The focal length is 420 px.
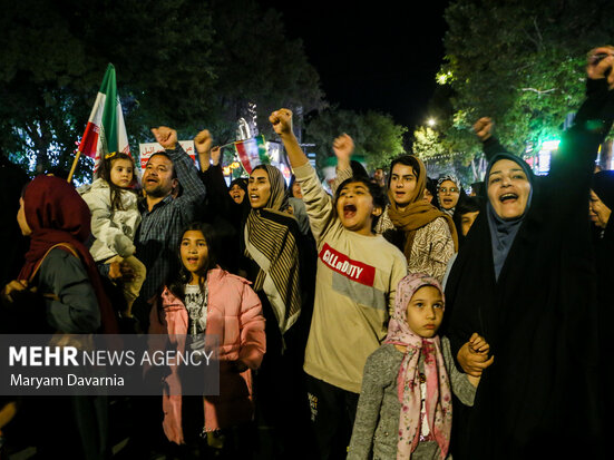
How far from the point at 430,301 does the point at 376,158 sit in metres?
65.2

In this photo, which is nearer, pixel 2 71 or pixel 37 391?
pixel 37 391

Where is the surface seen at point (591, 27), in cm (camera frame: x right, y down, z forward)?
(863, -616, 1252)

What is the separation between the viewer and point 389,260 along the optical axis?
9.25ft

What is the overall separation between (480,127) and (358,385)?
1860mm

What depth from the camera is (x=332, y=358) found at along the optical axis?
2.83 metres

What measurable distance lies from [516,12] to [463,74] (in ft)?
26.2

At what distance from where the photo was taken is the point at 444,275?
121 inches

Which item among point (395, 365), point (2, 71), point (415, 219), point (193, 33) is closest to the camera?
point (395, 365)

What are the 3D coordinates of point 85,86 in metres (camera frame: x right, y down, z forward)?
(-6.18, -4.01, 11.87)

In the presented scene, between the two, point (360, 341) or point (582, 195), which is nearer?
point (582, 195)

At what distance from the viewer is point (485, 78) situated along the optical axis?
60.6 ft

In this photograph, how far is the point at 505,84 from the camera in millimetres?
17168

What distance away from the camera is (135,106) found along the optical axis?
15.8m

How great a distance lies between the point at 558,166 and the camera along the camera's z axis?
1849 millimetres

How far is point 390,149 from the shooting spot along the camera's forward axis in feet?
226

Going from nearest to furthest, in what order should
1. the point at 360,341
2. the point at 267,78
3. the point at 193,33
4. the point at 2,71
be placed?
1. the point at 360,341
2. the point at 2,71
3. the point at 193,33
4. the point at 267,78

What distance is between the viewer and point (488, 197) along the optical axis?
2309 millimetres

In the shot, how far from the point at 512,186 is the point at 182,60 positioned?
14.4 m

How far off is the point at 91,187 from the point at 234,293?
6.82 ft

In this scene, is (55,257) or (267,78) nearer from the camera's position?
(55,257)

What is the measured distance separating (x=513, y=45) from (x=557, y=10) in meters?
3.73

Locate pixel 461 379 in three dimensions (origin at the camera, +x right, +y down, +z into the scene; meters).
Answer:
(0.88, 0.85, 2.35)
